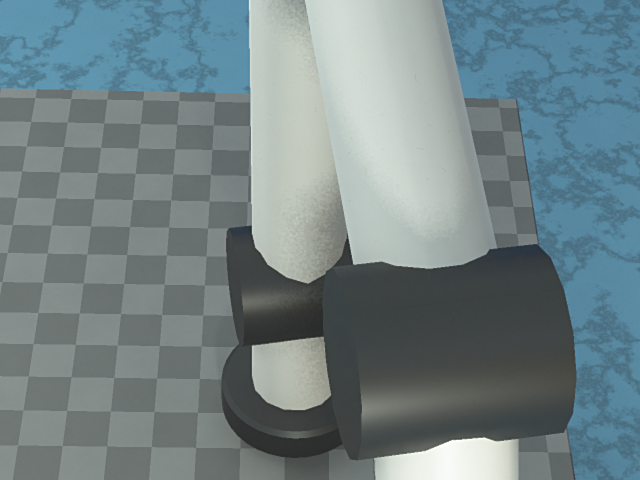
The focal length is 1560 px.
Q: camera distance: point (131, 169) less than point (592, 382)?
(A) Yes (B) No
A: A
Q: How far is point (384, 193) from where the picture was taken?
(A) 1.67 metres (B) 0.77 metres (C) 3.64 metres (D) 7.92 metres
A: B
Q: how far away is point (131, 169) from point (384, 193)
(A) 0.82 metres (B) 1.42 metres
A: A
